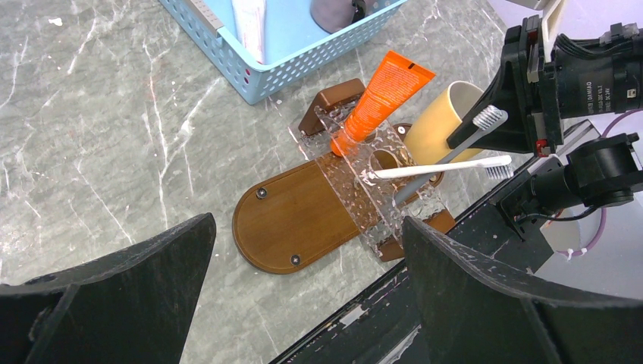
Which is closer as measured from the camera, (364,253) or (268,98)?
(364,253)

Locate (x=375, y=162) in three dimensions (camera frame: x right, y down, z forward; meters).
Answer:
(0.058, -0.022, 0.343)

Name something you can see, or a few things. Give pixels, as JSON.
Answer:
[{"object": "dimpled clear holder", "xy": [383, 186]}]

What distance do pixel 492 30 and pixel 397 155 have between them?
1.704ft

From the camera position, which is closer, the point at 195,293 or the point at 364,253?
the point at 195,293

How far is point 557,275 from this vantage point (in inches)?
19.45

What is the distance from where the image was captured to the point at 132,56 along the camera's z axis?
0.378 meters

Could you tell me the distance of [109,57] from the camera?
0.368m

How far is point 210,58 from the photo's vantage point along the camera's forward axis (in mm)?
403

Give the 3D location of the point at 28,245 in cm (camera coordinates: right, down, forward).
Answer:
(-25.6, 5.4, 28.3)

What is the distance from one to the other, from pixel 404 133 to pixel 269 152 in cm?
18.8

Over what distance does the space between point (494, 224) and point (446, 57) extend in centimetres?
31.1

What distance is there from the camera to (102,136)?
336 millimetres

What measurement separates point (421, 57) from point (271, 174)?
358 mm

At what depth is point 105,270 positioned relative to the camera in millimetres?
82

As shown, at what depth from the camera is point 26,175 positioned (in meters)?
0.301

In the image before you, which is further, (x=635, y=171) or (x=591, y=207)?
(x=591, y=207)

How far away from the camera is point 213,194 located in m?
0.356
